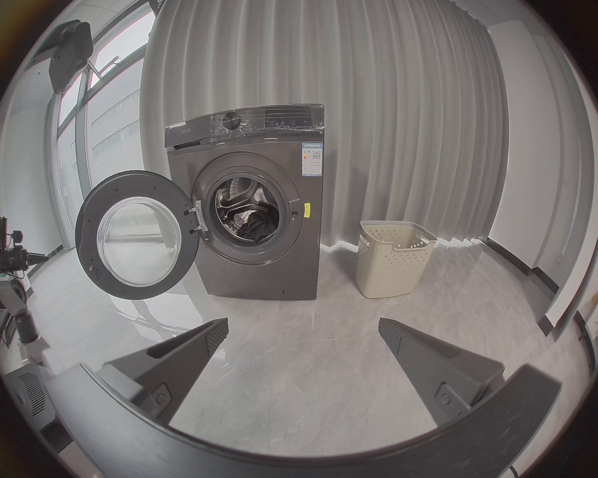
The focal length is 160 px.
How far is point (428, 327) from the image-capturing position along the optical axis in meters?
0.58

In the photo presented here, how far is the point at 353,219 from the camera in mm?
1186

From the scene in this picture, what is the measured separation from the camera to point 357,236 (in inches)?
48.60

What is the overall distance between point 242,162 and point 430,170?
130.5 cm

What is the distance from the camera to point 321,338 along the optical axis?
60.8 cm

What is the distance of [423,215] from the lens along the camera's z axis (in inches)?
44.86

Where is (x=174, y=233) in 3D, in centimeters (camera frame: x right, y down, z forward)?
(-45.0, -2.0, 49.8)

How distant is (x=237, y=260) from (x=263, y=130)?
516mm

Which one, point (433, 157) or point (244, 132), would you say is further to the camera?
point (433, 157)

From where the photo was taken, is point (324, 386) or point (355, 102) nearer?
point (324, 386)

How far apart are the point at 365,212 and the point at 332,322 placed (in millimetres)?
818

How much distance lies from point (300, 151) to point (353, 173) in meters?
0.69

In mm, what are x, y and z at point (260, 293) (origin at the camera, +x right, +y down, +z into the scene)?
(-189, 271, 771)

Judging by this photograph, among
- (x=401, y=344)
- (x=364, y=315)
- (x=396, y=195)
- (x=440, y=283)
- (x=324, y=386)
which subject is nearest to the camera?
(x=401, y=344)

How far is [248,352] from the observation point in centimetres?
54.6

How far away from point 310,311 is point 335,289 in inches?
8.05

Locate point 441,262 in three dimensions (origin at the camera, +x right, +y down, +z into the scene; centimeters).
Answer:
(115.0, 18.6, 103.3)

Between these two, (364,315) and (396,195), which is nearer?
(364,315)

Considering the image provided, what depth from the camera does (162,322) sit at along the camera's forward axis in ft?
2.00

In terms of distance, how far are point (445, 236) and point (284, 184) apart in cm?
166.1

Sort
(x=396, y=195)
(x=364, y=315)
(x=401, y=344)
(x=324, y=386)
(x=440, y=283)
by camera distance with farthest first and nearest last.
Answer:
(x=396, y=195) > (x=440, y=283) > (x=364, y=315) > (x=324, y=386) > (x=401, y=344)

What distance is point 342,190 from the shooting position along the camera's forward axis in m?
1.07

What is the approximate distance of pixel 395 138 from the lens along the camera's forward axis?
87.9cm
